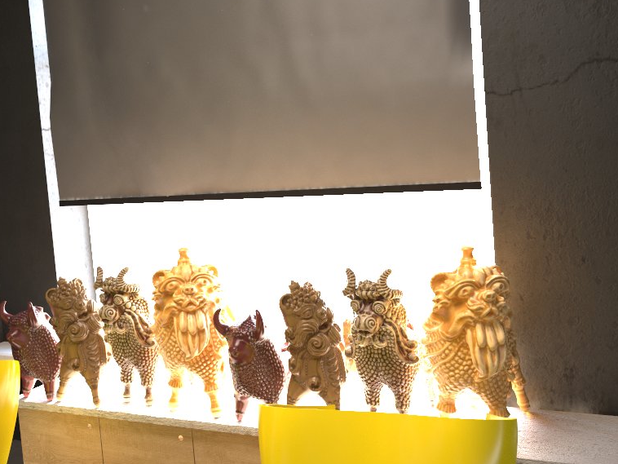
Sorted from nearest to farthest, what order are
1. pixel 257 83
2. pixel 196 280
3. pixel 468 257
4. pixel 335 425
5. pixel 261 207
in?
pixel 335 425 → pixel 468 257 → pixel 196 280 → pixel 257 83 → pixel 261 207

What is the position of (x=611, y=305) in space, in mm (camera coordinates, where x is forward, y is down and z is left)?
(2477, 248, -1031)

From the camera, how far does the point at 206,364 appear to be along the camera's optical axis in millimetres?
2733

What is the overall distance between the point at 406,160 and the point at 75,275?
2.02 m

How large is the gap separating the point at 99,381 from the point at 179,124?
122 cm

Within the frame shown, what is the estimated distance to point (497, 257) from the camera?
261 cm

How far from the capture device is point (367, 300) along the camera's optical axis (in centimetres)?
239

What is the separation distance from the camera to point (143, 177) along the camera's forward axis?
3486 mm

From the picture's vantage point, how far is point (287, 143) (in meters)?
3.14

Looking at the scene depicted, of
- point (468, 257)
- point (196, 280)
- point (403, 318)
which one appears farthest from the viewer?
point (196, 280)

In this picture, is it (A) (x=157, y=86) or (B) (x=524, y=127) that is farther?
(A) (x=157, y=86)

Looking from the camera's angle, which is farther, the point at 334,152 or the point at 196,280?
the point at 334,152

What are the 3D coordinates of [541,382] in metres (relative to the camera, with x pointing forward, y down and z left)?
(2.62, 0.54, -0.83)

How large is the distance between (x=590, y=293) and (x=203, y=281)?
1366 mm

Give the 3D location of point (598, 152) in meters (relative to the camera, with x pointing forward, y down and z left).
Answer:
(2.42, -0.27, -0.98)

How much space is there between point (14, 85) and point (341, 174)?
1.90 m

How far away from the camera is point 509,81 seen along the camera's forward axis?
2.50 meters

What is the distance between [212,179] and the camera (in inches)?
131

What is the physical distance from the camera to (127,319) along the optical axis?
2.84 meters

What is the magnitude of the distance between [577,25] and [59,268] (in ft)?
9.19

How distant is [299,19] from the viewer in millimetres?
3032

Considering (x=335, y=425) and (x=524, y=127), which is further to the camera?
(x=524, y=127)

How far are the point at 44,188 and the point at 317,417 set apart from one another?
2.51m
